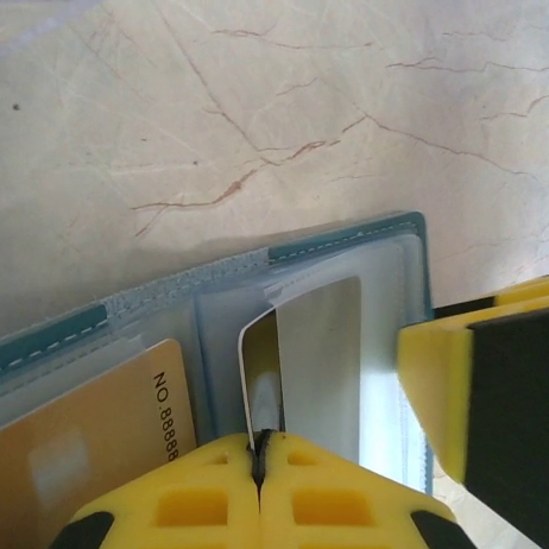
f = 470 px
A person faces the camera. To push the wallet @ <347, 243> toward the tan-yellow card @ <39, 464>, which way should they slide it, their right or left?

right

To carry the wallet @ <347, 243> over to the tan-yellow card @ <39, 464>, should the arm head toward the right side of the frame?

no

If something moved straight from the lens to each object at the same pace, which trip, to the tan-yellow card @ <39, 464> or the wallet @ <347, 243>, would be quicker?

the tan-yellow card

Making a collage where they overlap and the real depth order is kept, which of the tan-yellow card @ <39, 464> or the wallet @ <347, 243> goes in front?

the tan-yellow card

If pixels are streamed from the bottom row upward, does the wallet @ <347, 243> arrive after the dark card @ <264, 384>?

yes

